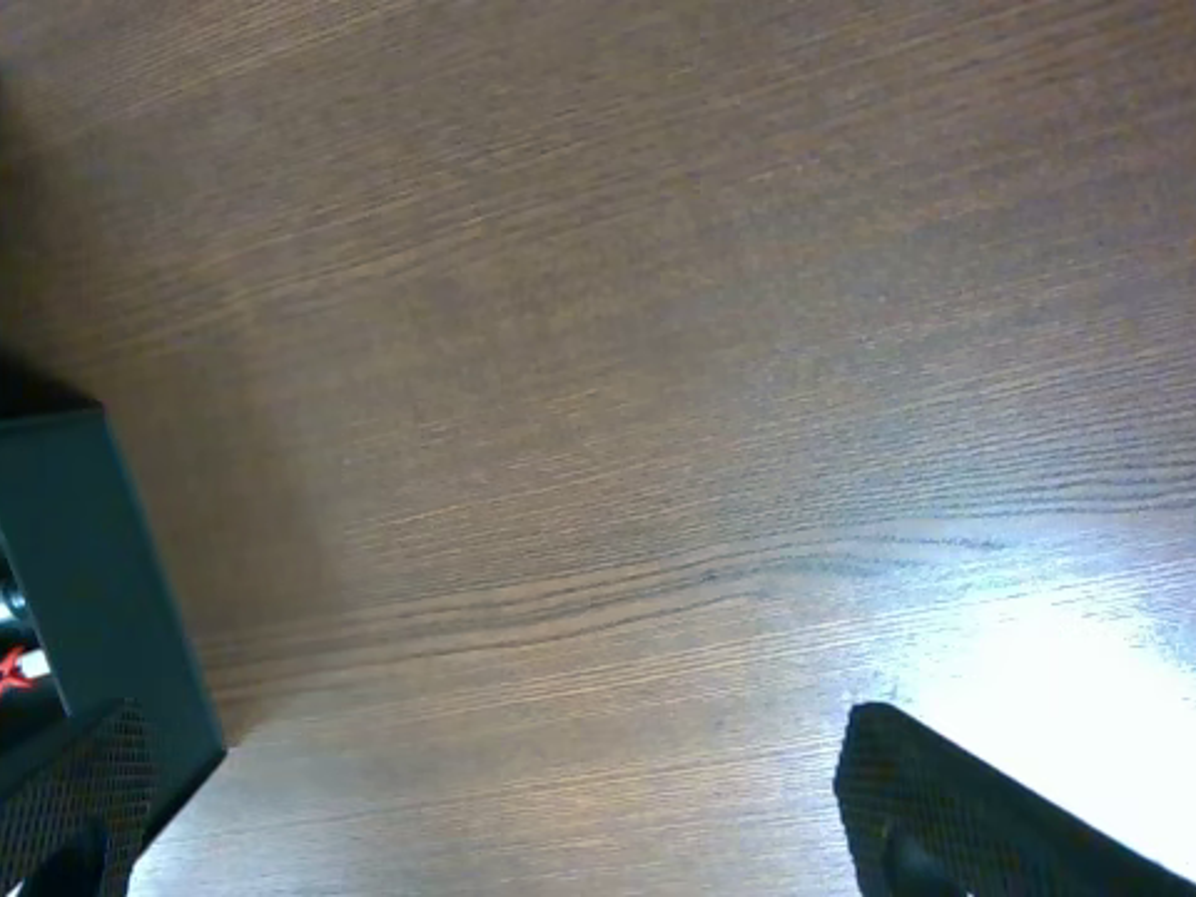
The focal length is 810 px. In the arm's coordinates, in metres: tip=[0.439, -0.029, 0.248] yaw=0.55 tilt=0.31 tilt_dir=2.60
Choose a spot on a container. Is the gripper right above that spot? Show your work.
Container: pixel (78, 574)
Where the gripper would land: (585, 434)
Error right in the image ~ -0.211 m
Error up in the image ~ -0.059 m
Image right, in the arm's axes = (cos(yaw), sin(yaw)) = (cos(0.55), sin(0.55)) = (0.853, 0.523)
Image up, in the arm's axes = (-sin(yaw), cos(yaw)) = (-0.523, 0.853)
Move = error right * image right + error up * image up = -0.211 * (0.853, 0.523) + (-0.059) * (-0.523, 0.853) = (-0.149, -0.161) m
New position = tip + move = (0.439, -0.029) + (-0.149, -0.161) = (0.290, -0.190) m
Distance to move = sqrt((-0.149)**2 + (-0.161)**2) = 0.219 m
Lined up (within 0.02 m)? 0.219 >= 0.02, so no
